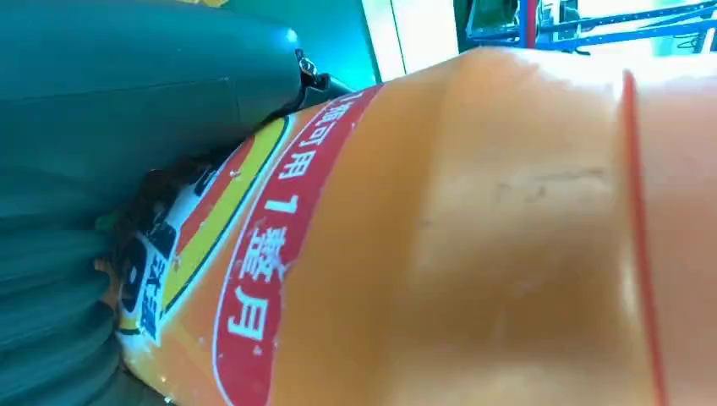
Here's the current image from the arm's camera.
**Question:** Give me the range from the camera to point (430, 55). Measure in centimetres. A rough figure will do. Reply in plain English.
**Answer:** Around 102 cm.

